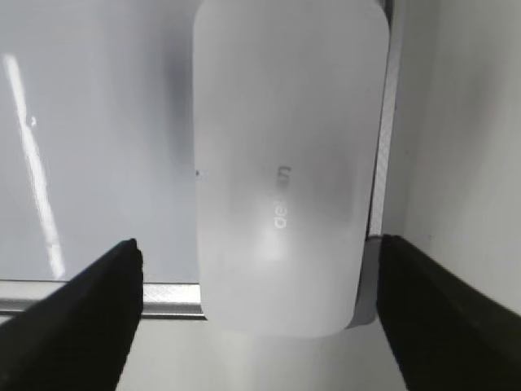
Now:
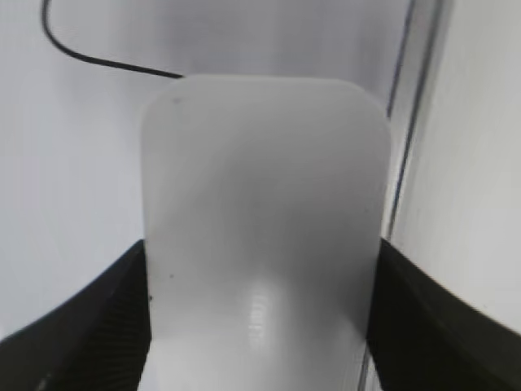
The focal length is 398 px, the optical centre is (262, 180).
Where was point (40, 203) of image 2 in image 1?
out of view
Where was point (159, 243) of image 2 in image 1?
moved
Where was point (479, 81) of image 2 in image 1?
out of view
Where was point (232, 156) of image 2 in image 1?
out of view
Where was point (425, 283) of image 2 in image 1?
on the gripper
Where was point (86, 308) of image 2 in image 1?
on the gripper
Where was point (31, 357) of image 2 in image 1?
on the gripper
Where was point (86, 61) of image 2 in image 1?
out of view
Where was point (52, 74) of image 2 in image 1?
out of view
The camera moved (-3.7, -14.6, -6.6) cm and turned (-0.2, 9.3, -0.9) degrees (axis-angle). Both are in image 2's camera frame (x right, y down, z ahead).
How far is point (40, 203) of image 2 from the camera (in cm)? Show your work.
In image 1: out of view, so can't triangulate
Depth by eye ≈ 18.5 cm
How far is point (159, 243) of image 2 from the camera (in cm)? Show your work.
In image 1: it moved, so can't triangulate
Depth by eye ≈ 10.3 cm
